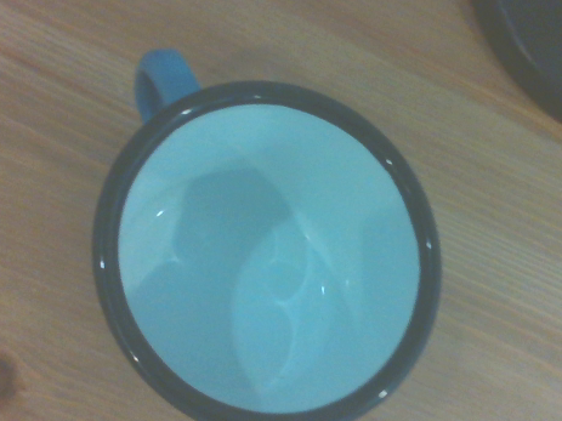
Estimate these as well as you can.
Could you tell me how far apart the surface at 477,194 and the mug located at 267,257 really are? Approximately 98 millimetres
Could you tell me how far apart the surface at 365,20 and the surface at 260,231 really are? Approximately 108 millimetres
Could you tell me how far apart the surface at 137,40 and the surface at 81,100 really are? Approximately 31 millimetres
Could you tell me how far apart the surface at 128,383 and the surface at 95,200 really are? Approximately 64 millimetres
Who's farther from the camera here, the surface at 95,200 or the surface at 365,20? The surface at 365,20
Let me know the depth of the mug located at 267,257. Approximately 241 millimetres
Which of the surface at 477,194 and the surface at 260,231 is at the greater distance from the camera? The surface at 477,194
depth from camera for the surface at 137,40 Approximately 272 millimetres
